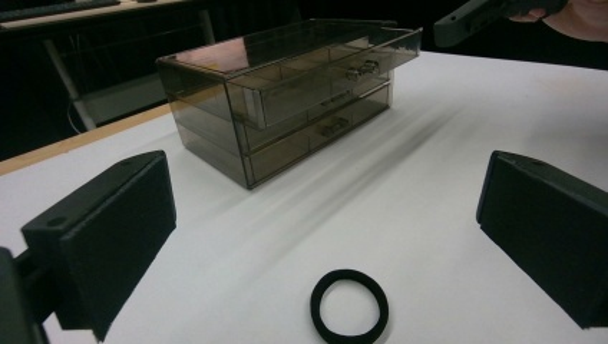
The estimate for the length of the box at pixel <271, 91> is 0.263 metres.
